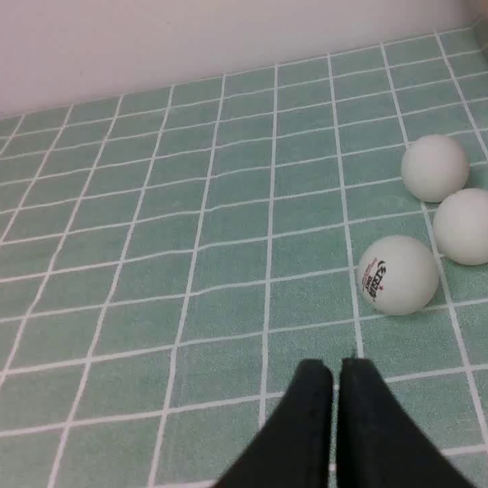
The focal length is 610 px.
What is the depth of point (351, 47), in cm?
55.7
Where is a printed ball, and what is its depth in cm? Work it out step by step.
Location: (397, 275)
Edge pixels: (392, 235), (405, 314)
Size in the image = sqrt((405 - 392)**2 + (314 - 235)**2) = 80 px
Actual size ~ 4.0 cm
Distance from the camera = focal length * actual size / size in the image = 610 * 4.0 / 80 = 30.5 cm
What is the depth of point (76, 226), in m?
0.413
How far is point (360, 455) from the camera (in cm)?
8.2
